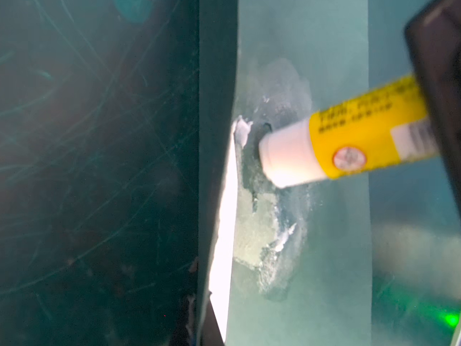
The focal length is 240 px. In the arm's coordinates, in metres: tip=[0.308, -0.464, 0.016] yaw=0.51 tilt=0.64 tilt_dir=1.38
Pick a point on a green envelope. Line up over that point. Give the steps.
Green envelope: at (321, 19)
Going straight down, the gripper lands at: (196, 292)
Offset right in the image: about 0.071 m
Offset up in the image: about 0.116 m
Image right, in the arm's axes = (cos(yaw), sin(yaw)) = (cos(0.51), sin(0.51)) = (0.873, 0.488)
Image up, in the arm's axes = (-sin(yaw), cos(yaw)) = (-0.488, 0.873)
Move = offset right * image right + offset up * image up = 0.071 * (0.873, 0.488) + 0.116 * (-0.488, 0.873) = (0.005, 0.136) m
New position = tip + move = (0.308, -0.464) + (0.005, 0.136) = (0.313, -0.328) m
Length of the move = sqrt(0.005^2 + 0.136^2) = 0.136 m
Lined up already (within 0.02 m)? 0.136 >= 0.02, so no
